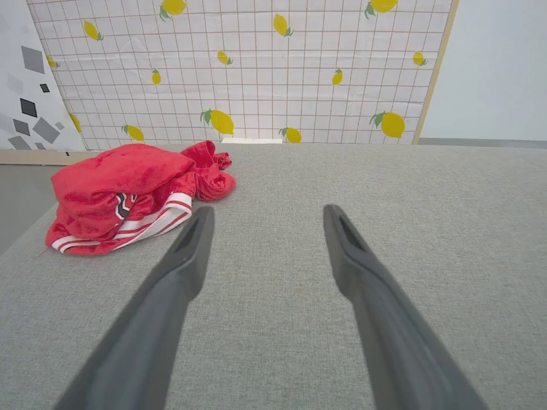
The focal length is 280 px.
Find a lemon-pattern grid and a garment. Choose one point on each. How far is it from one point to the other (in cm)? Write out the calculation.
Lemon-pattern grid: pixel (302, 72), depth ≈ 85.8 cm
Garment: pixel (127, 189), depth ≈ 26.3 cm
Gap across the image ≈ 45.6 cm
Depth gap = 85.8 − 26.3 = 59.5 cm
Straight-line distance = √(gap across the image² + depth gap²) = √(45.6² + 59.5²) = 75.0 cm
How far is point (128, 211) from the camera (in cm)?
27.3
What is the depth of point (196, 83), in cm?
90.5
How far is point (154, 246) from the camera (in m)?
0.283
